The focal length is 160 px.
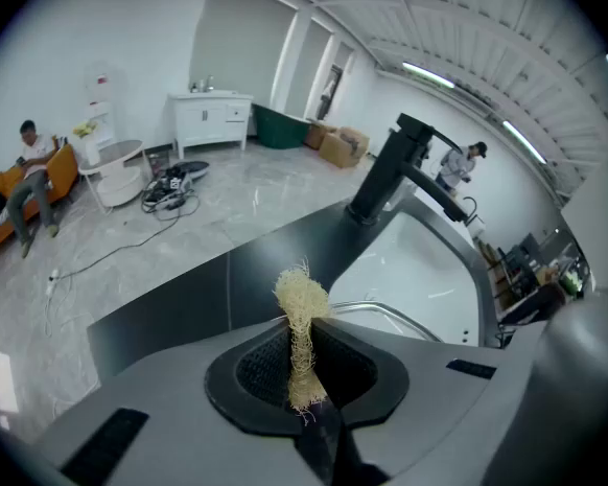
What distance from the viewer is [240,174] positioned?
1.657 m

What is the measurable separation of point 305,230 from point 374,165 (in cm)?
15.2

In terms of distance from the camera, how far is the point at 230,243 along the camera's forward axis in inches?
41.15

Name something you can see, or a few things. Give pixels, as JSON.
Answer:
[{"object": "pale loofah sponge", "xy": [300, 321]}]

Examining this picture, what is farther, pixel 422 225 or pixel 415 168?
pixel 422 225

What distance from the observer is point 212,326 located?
0.115 meters

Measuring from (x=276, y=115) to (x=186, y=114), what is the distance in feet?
4.106

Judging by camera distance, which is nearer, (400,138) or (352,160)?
(400,138)

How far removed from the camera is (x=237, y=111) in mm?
1646

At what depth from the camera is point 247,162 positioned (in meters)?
1.880

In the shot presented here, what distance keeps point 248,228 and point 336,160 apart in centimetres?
230.5

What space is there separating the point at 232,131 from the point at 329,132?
188.4 cm

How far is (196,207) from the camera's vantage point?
114.5 cm

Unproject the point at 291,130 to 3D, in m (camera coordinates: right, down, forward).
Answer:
(-0.196, -1.924, 2.363)

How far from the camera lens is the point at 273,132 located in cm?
220.1

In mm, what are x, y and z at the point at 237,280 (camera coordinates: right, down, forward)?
(-65, 37, 148)

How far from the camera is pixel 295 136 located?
2.543m

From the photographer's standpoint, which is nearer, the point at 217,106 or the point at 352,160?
the point at 217,106
